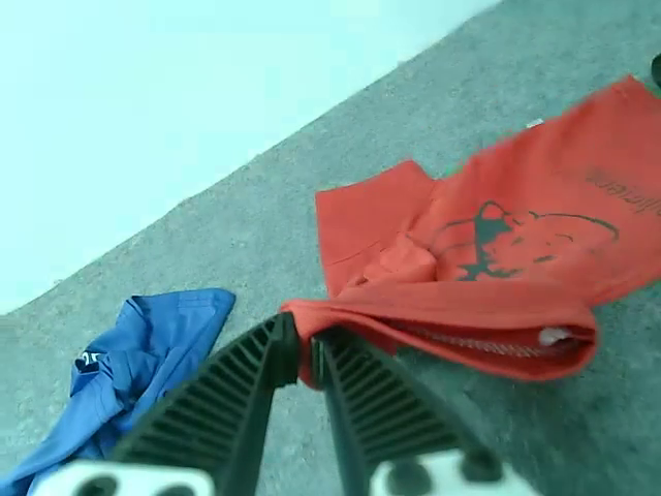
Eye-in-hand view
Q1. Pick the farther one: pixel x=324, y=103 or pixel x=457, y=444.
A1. pixel x=324, y=103

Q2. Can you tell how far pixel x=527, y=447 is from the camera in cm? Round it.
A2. 28

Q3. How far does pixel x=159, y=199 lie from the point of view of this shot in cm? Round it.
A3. 56

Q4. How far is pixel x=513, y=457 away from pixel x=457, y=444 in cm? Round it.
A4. 23

